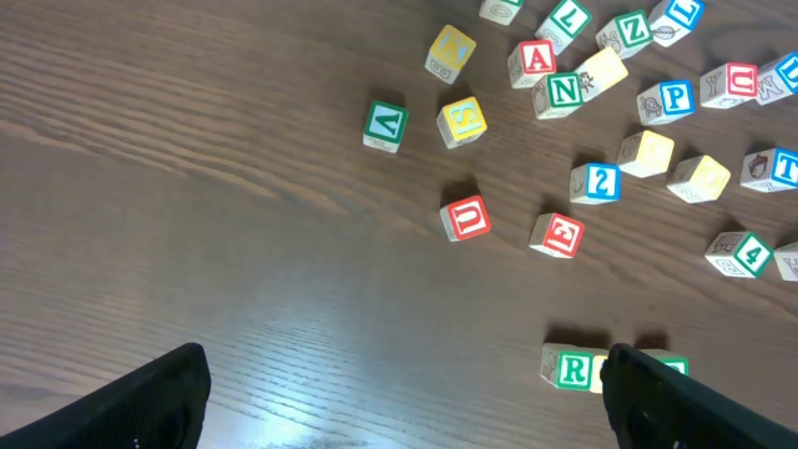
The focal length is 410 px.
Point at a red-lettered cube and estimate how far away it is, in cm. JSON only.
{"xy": [557, 232], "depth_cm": 33.4}
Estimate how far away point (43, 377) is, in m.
0.316
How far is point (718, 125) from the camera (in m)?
0.388
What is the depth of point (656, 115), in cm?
35.9
